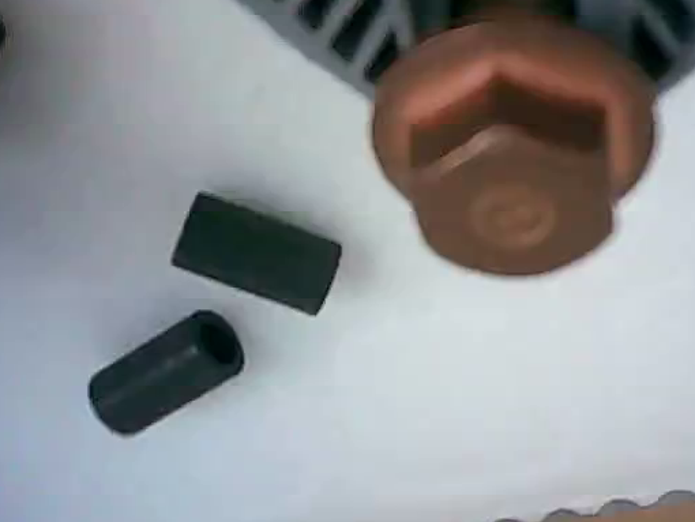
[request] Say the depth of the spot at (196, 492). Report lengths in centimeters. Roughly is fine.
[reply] 25 cm.
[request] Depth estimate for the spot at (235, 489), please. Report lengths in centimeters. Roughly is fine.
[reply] 25 cm.
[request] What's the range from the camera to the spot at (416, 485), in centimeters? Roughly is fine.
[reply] 25 cm.
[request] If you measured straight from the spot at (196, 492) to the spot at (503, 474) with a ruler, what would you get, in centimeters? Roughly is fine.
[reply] 12 cm.
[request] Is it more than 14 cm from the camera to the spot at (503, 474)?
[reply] Yep.
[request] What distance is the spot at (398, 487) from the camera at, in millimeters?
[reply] 251 mm.
